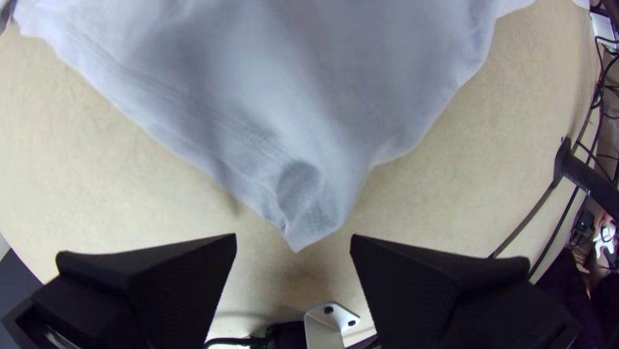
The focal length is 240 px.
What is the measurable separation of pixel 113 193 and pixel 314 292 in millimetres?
152

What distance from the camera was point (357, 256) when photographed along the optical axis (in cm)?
10.8

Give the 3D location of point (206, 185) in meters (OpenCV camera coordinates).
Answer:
(-0.052, 0.006, 0.112)

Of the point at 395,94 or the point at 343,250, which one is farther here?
the point at 343,250

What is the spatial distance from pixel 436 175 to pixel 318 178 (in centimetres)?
7.6

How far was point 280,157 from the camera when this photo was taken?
0.11 meters

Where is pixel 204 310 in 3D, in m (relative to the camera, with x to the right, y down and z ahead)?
(-0.039, 0.052, 0.073)

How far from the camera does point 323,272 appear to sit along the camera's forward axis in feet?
0.50

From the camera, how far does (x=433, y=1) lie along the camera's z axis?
0.09 meters

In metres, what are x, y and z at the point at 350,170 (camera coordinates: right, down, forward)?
(0.019, -0.002, 0.113)

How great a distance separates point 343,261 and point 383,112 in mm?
98

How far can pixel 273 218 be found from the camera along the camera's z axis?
0.12 metres

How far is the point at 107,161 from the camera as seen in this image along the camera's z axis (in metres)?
0.10

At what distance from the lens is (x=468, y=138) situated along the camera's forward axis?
0.12 meters

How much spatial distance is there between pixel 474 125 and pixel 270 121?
0.397 feet

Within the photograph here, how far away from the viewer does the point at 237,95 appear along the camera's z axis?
0.312 ft

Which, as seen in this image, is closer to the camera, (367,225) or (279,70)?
(279,70)

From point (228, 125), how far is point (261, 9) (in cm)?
5.4

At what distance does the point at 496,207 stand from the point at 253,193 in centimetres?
19.4

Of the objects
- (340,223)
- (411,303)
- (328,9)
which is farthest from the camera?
(340,223)

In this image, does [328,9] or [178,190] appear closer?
[328,9]

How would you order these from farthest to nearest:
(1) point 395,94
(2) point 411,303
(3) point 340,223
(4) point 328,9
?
(3) point 340,223 > (1) point 395,94 > (4) point 328,9 > (2) point 411,303

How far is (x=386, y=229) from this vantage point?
14.2cm
